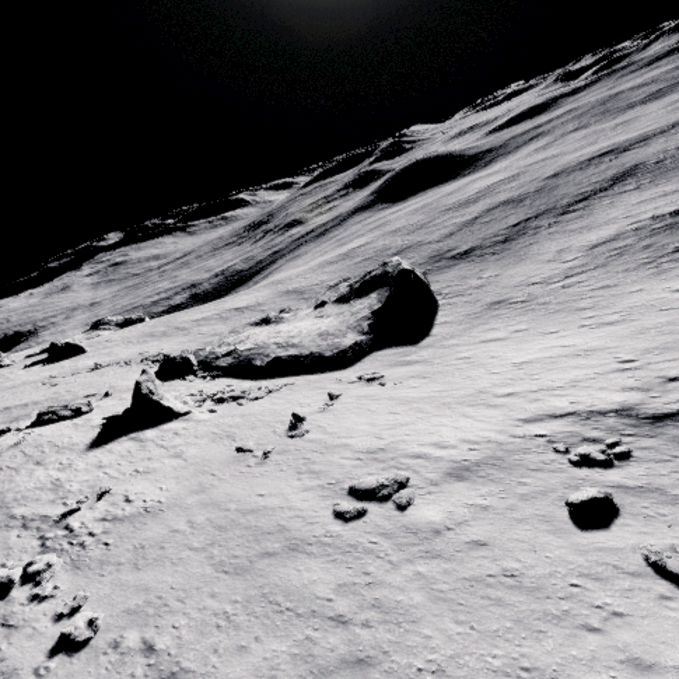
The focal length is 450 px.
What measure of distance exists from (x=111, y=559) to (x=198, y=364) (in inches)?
1105

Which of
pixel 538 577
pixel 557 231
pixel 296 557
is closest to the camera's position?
pixel 538 577

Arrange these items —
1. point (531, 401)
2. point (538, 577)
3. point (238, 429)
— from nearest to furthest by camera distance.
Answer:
point (538, 577)
point (531, 401)
point (238, 429)

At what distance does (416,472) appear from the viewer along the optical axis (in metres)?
16.7

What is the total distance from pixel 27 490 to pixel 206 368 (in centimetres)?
2191

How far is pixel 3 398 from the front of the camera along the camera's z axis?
42478 millimetres

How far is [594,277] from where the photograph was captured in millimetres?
37724

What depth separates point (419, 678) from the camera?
952 cm

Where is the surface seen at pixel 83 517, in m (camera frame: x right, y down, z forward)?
(-9.52, 6.55, 16.57)

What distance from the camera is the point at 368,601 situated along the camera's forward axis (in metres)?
11.5

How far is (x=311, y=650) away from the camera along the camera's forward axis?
1044 cm

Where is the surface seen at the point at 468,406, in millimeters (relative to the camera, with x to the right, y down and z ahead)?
(5963, 3077, 21783)

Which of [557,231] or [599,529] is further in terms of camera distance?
[557,231]

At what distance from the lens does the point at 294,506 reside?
15739mm

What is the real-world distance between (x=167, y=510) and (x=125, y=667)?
6096 millimetres

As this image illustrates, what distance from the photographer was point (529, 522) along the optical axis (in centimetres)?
1342

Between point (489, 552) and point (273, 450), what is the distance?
401 inches

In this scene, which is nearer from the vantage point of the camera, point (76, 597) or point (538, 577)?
point (538, 577)

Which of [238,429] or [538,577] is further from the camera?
[238,429]

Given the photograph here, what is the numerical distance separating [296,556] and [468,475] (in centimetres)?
649

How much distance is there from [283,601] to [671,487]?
11.5 m

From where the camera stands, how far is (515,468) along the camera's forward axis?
1613 centimetres

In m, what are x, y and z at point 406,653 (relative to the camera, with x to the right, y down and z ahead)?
(1.36, 6.53, 10.07)
